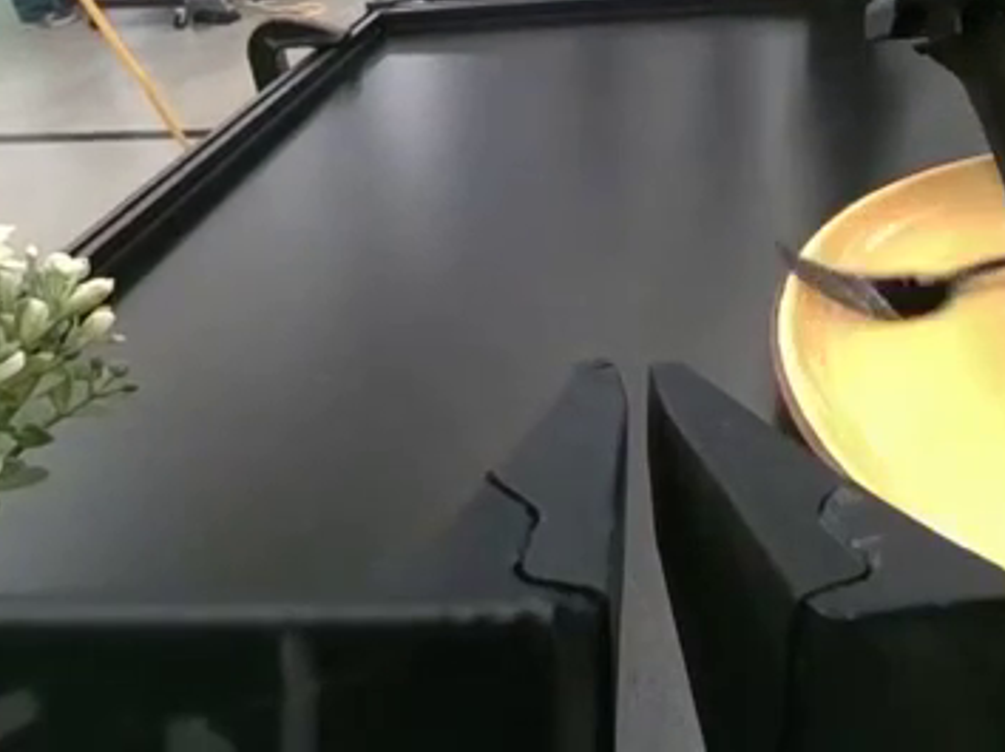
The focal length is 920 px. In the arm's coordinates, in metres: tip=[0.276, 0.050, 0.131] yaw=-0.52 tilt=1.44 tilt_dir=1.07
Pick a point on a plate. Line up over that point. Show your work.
Plate: pixel (946, 472)
Spot straight below the gripper: below the picture
Error right in the picture ≈ 0.085 m
Error up in the picture ≈ 0.113 m
Picture right, in the arm's axes = (cos(yaw), sin(yaw)) = (cos(-0.52), sin(-0.52)) = (0.868, -0.497)
Picture up, in the arm's axes = (-sin(yaw), cos(yaw)) = (0.497, 0.868)
Move = error right × picture right + error up × picture up = 0.085 × (0.868, -0.497) + 0.113 × (0.497, 0.868) = (0.130, 0.056) m
New position = tip + move = (0.276, 0.050) + (0.130, 0.056) = (0.406, 0.106) m
Length of the move = √(0.130² + 0.056²) = 0.142 m
Lined up already (within 0.02 m)? 0.142 ≥ 0.02, so no
